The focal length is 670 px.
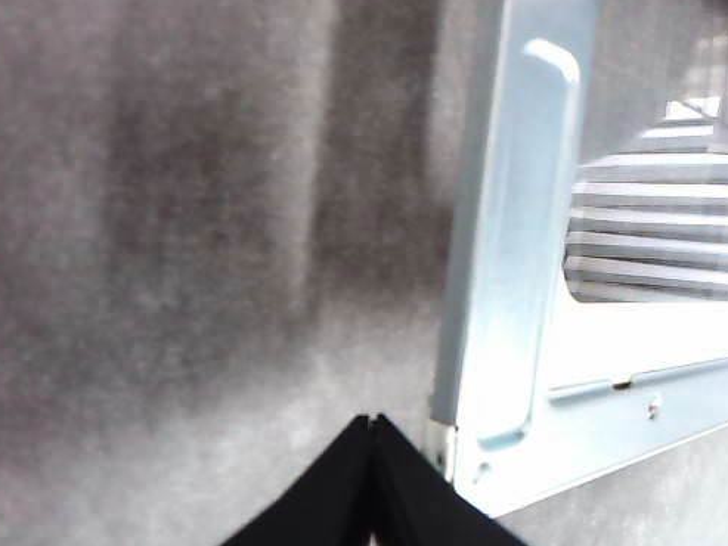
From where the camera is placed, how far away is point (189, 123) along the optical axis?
0.404 feet

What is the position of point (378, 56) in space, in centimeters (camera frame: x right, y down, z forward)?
(0.3, -4.8, 15.2)

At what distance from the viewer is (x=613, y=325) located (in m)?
0.158

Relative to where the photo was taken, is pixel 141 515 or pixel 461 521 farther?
pixel 141 515

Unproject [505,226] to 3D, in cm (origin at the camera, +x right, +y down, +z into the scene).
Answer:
(2.5, -0.8, 11.6)

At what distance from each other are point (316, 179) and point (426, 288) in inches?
1.86

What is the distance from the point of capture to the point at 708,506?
383 millimetres

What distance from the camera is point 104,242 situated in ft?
0.378

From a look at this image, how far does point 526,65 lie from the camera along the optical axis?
0.375 feet

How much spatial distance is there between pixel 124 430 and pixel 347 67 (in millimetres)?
87

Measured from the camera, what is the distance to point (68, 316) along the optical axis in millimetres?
113

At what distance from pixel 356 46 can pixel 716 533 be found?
398 mm

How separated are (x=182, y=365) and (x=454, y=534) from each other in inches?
2.62

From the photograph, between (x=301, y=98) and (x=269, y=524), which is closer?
(x=269, y=524)

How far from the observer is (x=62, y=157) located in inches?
4.28

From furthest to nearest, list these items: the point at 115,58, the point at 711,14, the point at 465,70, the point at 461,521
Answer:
the point at 711,14, the point at 465,70, the point at 115,58, the point at 461,521

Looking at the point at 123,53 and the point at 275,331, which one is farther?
the point at 275,331

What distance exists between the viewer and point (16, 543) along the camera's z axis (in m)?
0.112

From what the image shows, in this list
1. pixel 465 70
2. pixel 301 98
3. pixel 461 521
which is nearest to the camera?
pixel 461 521

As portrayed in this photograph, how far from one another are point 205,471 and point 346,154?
0.074 m

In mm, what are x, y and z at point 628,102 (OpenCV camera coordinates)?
(92, -59, 236)

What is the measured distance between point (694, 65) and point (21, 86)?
9.88 inches

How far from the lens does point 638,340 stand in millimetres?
168
